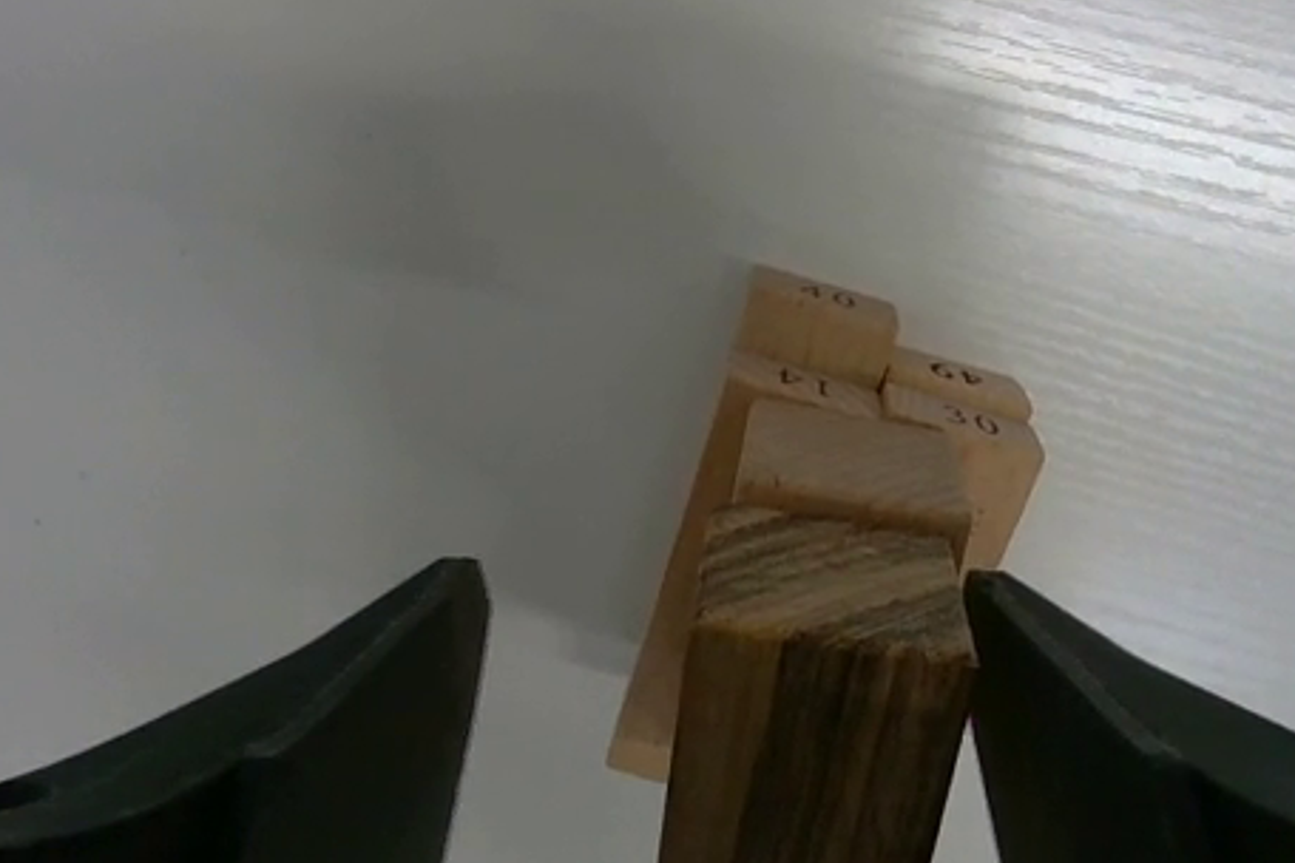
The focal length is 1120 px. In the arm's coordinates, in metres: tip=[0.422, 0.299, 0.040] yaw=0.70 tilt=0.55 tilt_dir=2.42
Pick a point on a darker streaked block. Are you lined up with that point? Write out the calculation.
Darker streaked block: at (813, 816)
Where the gripper would land: (712, 593)
Error right in the image ≈ 0.014 m
Error up in the image ≈ -0.008 m
Image right, in the arm's axes = (cos(yaw), sin(yaw)) = (cos(0.70), sin(0.70)) = (0.765, 0.644)
Image up, in the arm's axes = (-sin(yaw), cos(yaw)) = (-0.644, 0.765)
Move = error right × image right + error up × image up = 0.014 × (0.765, 0.644) + (-0.008) × (-0.644, 0.765) = (0.016, 0.003) m
Target = tip + move = (0.422, 0.299) + (0.016, 0.003) = (0.438, 0.302) m
Distance to move = √(0.016² + 0.003²) = 0.016 m
Lined up (within 0.02 m)? 0.016 < 0.02, so yes
